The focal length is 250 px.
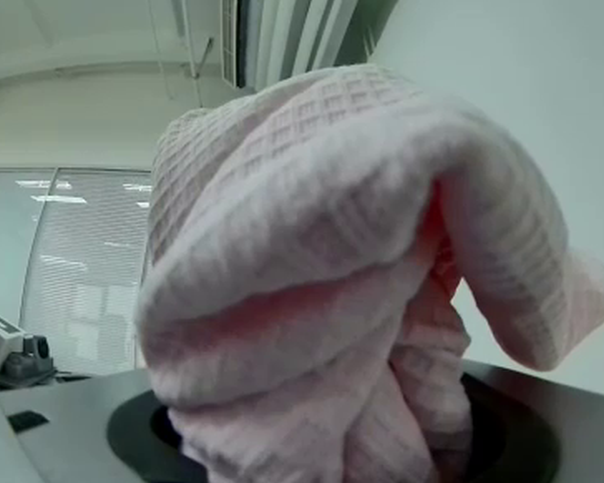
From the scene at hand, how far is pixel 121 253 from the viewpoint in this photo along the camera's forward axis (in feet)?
5.574

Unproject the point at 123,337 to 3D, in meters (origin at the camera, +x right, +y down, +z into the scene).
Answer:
(-1.301, 0.701, 1.592)

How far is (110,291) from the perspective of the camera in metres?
1.622

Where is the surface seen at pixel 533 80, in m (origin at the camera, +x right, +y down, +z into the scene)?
(0.476, -0.336, 0.335)

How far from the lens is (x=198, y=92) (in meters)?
2.014

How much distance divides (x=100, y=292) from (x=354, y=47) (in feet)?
8.422

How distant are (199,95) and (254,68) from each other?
719 millimetres

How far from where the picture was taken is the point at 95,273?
160.9 cm

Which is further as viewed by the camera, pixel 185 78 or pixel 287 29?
pixel 185 78

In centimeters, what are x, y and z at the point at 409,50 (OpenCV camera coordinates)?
(42.9, -79.4, 81.9)

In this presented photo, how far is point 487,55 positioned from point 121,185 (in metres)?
2.303

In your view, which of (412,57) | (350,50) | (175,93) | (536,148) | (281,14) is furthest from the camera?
(175,93)

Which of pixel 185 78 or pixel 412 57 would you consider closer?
pixel 412 57

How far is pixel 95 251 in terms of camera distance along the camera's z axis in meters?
1.633

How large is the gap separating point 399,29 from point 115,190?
85.57 inches

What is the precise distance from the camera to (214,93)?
206.7 cm

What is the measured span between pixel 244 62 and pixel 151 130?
38.28 inches

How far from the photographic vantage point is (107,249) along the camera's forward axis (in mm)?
1664

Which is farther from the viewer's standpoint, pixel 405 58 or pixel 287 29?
pixel 287 29

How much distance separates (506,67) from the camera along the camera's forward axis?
15.55 inches

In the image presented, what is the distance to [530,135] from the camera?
1.204 feet

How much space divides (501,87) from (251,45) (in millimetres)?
1609

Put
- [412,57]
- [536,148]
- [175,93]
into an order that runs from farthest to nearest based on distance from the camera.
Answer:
[175,93] → [412,57] → [536,148]
